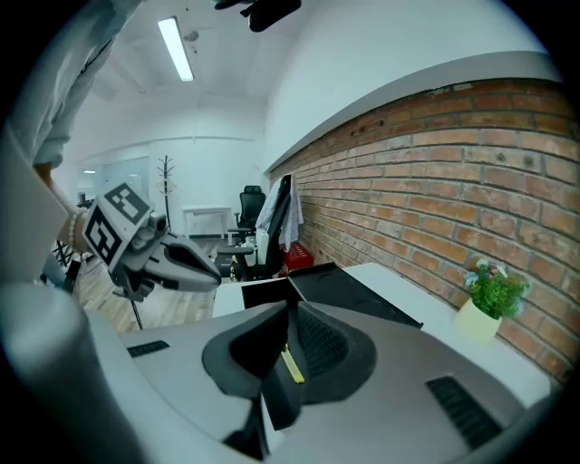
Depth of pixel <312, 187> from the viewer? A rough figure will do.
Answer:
The depth is 1.10 meters.
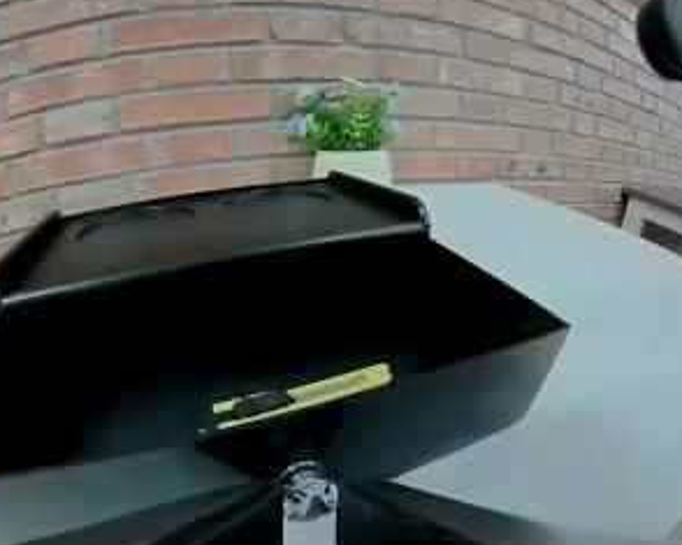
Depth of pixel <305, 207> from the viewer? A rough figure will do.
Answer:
The depth is 0.24 meters.
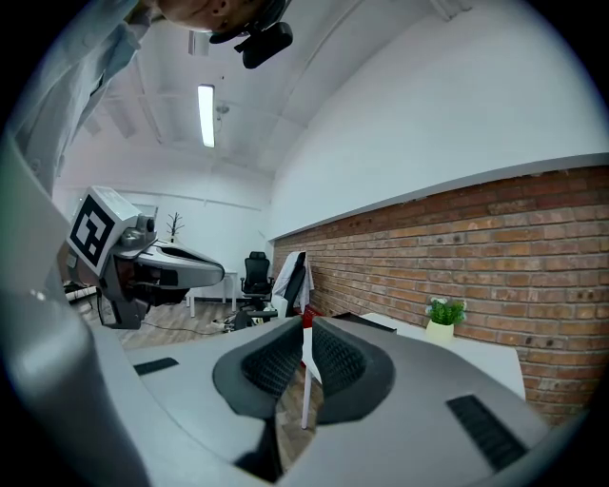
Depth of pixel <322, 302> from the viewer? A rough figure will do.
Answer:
The depth is 1.37 meters.
